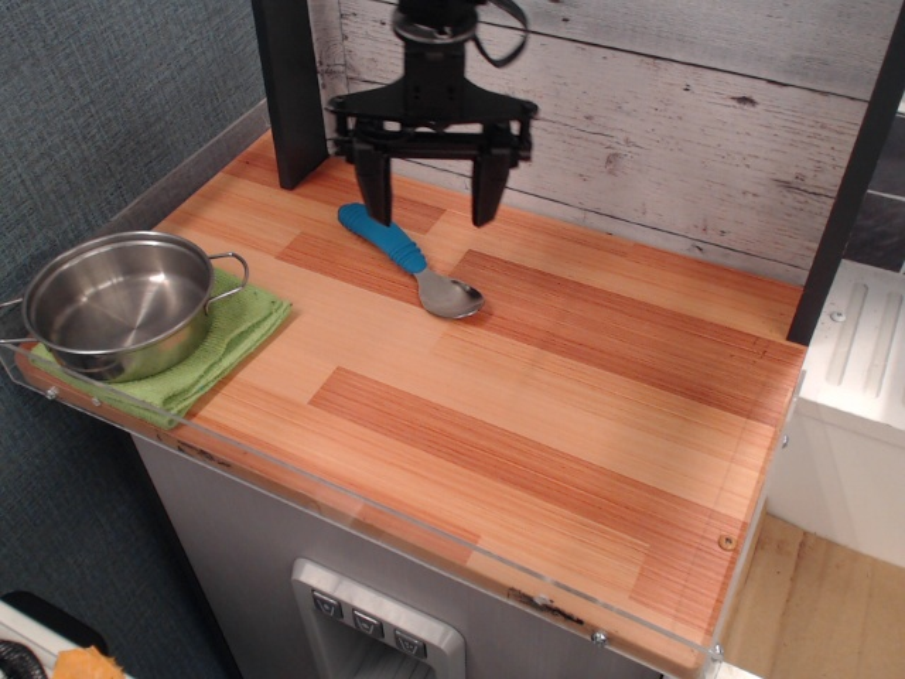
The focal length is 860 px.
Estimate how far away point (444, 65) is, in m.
0.394
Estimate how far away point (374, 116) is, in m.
0.417
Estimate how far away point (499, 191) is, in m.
0.444
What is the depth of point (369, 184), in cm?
44.0
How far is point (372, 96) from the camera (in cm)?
42.6
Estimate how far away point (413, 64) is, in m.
0.394
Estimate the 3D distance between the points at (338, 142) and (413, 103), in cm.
4.7
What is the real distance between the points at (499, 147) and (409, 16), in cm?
7.8
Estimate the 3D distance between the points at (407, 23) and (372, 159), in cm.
7.1
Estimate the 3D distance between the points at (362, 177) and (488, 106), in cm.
7.2
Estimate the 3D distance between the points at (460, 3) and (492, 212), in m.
0.115
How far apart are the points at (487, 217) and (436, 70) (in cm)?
8.9
